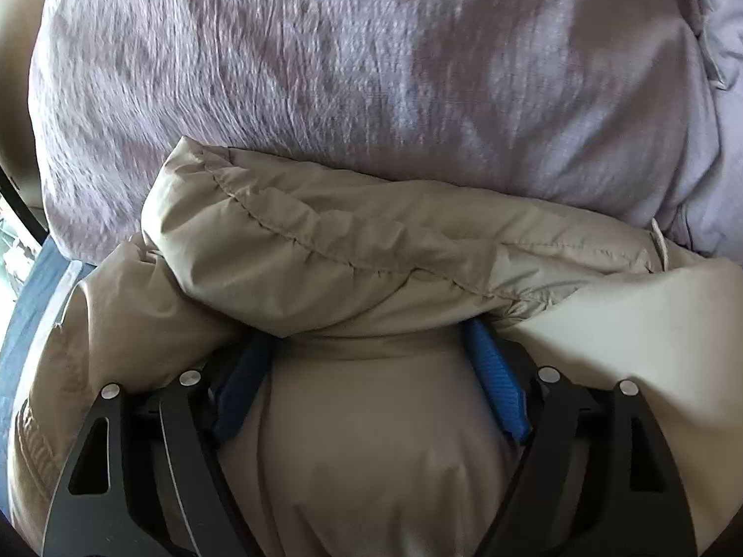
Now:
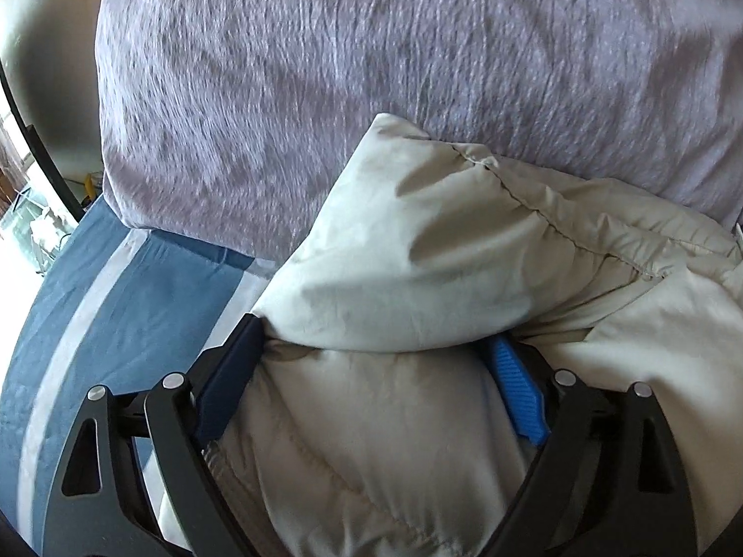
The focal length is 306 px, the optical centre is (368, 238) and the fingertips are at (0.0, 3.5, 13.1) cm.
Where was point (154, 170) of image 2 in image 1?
[75, 213]
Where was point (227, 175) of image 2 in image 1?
[115, 217]
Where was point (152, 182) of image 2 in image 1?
[74, 223]
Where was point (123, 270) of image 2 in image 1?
[67, 295]
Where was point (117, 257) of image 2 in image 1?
[62, 284]
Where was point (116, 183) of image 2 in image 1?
[52, 225]
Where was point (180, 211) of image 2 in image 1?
[91, 246]
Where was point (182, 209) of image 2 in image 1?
[92, 245]
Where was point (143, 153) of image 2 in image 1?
[66, 200]
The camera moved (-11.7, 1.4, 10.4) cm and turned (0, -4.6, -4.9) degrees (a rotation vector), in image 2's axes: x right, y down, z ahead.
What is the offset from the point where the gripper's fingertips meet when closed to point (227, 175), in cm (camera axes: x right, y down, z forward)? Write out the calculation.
Match in image 1: (115, 217)
Lens distortion: too large to triangulate
Depth by eye ≈ 14.2 cm
Right of the camera ≈ -7.2 cm
Down from the camera ≈ -3.2 cm
From the fingertips = (right, down, depth) − fingertips = (-7.2, -3.2, 14.2) − (0.0, 3.5, 13.1) = (-7.2, -6.7, 1.1) cm
Would the fingertips close on that exact spot? no
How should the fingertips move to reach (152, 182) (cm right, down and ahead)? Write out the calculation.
Match in image 1: (74, 223)
Lens distortion: too large to triangulate
Depth by eye ≈ 16.3 cm
Right of the camera ≈ -14.3 cm
Down from the camera ≈ -3.7 cm
From the fingertips = (right, down, depth) − fingertips = (-14.3, -3.7, 16.3) − (0.0, 3.5, 13.1) = (-14.3, -7.2, 3.2) cm
Would the fingertips close on that exact spot? no
